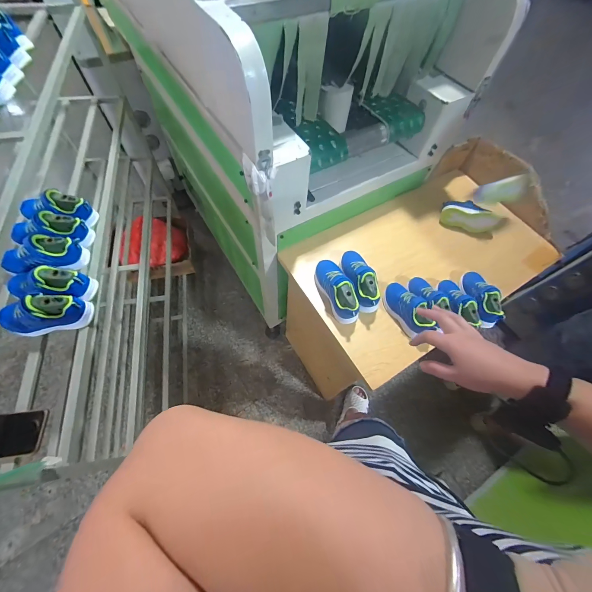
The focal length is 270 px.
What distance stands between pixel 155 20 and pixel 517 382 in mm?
1057

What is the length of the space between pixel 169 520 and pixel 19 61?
36.47 inches

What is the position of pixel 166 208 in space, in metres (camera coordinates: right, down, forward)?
(-0.653, -0.438, 1.364)

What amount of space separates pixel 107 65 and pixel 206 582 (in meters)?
1.31

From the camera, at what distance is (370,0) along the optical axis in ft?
1.82

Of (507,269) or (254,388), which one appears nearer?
(507,269)

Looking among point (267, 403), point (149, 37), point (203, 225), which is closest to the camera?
point (149, 37)

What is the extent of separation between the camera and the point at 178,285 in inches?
58.63

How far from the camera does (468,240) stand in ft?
2.95

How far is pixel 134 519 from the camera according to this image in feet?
0.45

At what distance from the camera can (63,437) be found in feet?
1.63

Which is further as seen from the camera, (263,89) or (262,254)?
(262,254)

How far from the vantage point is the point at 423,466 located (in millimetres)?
1238

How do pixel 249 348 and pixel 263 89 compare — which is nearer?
pixel 263 89

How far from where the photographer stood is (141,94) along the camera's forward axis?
1252mm

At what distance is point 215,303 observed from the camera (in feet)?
4.95

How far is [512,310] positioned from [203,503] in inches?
67.55

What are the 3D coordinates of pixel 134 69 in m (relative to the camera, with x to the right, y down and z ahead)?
(-0.708, -0.992, 1.187)

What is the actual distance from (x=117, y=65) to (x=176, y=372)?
138.3 cm

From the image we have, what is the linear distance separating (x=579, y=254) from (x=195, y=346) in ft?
5.93

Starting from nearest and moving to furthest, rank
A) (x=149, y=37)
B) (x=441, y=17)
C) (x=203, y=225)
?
(x=441, y=17)
(x=149, y=37)
(x=203, y=225)

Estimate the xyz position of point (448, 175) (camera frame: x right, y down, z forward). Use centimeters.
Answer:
(56.8, -44.9, 101.1)

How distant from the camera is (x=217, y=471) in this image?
151mm
